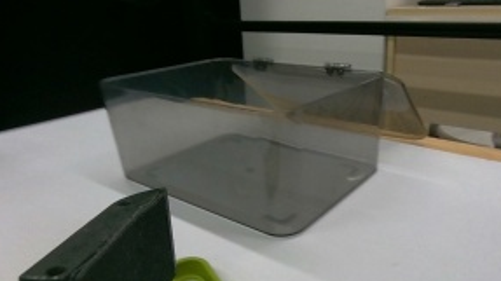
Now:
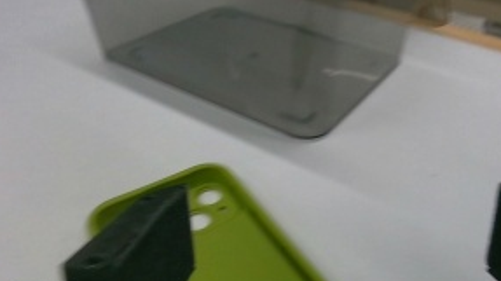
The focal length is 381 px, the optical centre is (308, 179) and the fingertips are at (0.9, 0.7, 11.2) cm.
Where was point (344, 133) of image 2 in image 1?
[319, 230]
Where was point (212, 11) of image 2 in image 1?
[221, 137]
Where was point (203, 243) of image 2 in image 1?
out of view
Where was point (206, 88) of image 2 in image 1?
[202, 197]
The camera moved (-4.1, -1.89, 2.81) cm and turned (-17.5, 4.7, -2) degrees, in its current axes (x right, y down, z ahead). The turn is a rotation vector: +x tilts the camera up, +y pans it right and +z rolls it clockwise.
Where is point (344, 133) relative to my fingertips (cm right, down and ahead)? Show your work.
In image 1: (319, 230)
Lens distortion: small
With the camera's turn undone = (319, 230) rotated by (17.5, -4.7, 2) degrees = (288, 112)
Parallax in x = 288 - 344 = -56 px
Pixels from centre = 288 - 308 = -20 px
Depth = (focal length * move right - pixels from centre * move ahead) / parallax = (381 * (-4.1) - (-20) * 2.81) / (-56) = (-1562.1 - (-56.2)) / (-56) = -1505.9 / (-56) = 26.9 cm
Right of the camera = (x - centre x) * depth / focal length = (344 - 308) * 26.9 / 381 = 2.5 cm
Down from the camera = (y - centre y) * depth / focal length = (133 - 179) * 26.9 / 381 = -3.2 cm
From the fingertips = (right, down, depth) - fingertips = (2.5, -3.2, 26.9) - (0.9, 0.7, 11.2) = (1.6, -3.9, 15.7) cm
Would the fingertips close on that exact spot? no
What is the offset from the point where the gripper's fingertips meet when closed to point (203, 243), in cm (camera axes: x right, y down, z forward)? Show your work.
In image 1: out of view, so can't triangulate
Depth: about 18.9 cm
Right of the camera = (x - centre x) * depth / focal length = (203 - 308) * 18.9 / 381 = -5.2 cm
Down from the camera = (y - centre y) * depth / focal length = (243 - 179) * 18.9 / 381 = 3.2 cm
From the fingertips = (right, down, depth) - fingertips = (-5.2, 3.2, 18.9) - (0.9, 0.7, 11.2) = (-6.1, 2.5, 7.7) cm
Would the fingertips close on that exact spot? no
